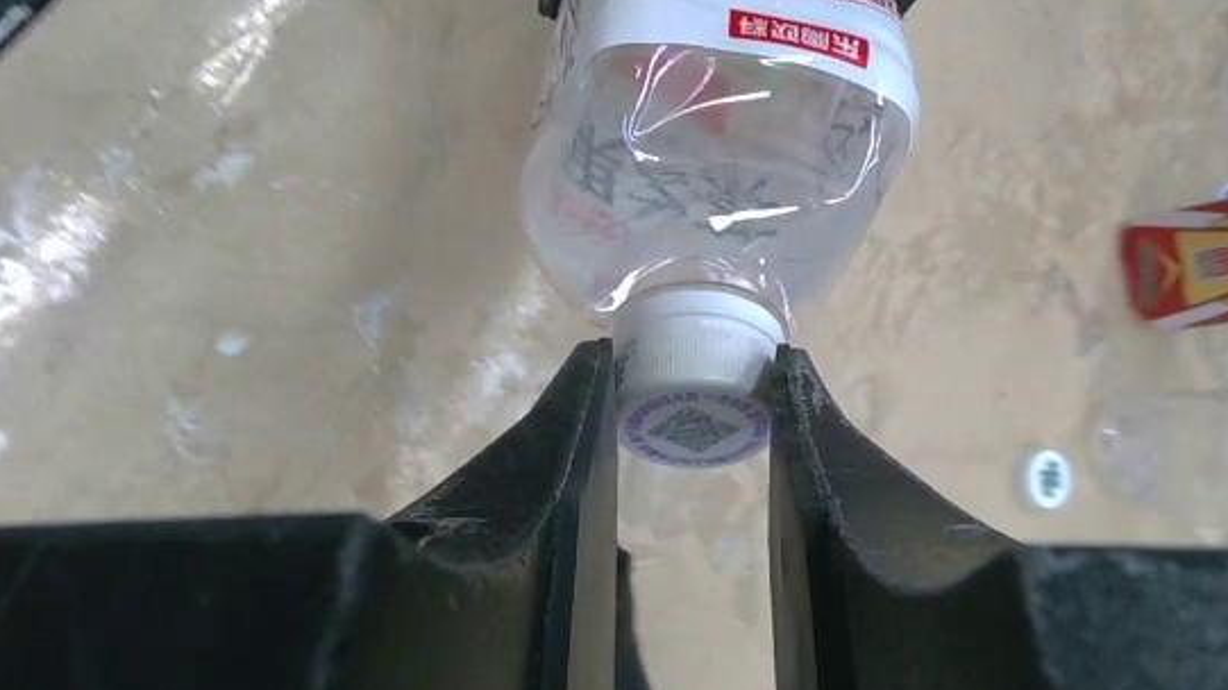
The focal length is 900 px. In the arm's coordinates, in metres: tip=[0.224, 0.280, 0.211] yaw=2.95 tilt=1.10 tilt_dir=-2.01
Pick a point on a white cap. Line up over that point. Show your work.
White cap: pixel (693, 343)
Where the gripper would land: (695, 368)
Error right in the picture ≈ -0.005 m
Error up in the picture ≈ 0.003 m
Picture right, in the arm's axes = (cos(yaw), sin(yaw)) = (cos(2.95), sin(2.95)) = (-0.982, 0.190)
Picture up, in the arm's axes = (-sin(yaw), cos(yaw)) = (-0.190, -0.982)
Move = error right × picture right + error up × picture up = -0.005 × (-0.982, 0.190) + 0.003 × (-0.190, -0.982) = (0.004, -0.004) m
New position = tip + move = (0.224, 0.280) + (0.004, -0.004) = (0.228, 0.276) m
Distance to move = √(0.004² + (-0.004)²) = 0.006 m
Lined up already (within 0.02 m)? 0.006 < 0.02, so yes
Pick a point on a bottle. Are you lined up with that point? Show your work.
Bottle: pixel (727, 121)
Where the gripper would land: (695, 368)
Error right in the picture ≈ 0.005 m
Error up in the picture ≈ 0.043 m
Picture right, in the arm's axes = (cos(yaw), sin(yaw)) = (cos(2.95), sin(2.95)) = (-0.982, 0.190)
Picture up, in the arm's axes = (-sin(yaw), cos(yaw)) = (-0.190, -0.982)
Move = error right × picture right + error up × picture up = 0.005 × (-0.982, 0.190) + 0.043 × (-0.190, -0.982) = (-0.013, -0.041) m
New position = tip + move = (0.224, 0.280) + (-0.013, -0.041) = (0.211, 0.239) m
Distance to move = √((-0.013)² + (-0.041)²) = 0.043 m
Lined up (within 0.02 m)? 0.043 ≥ 0.02, so no
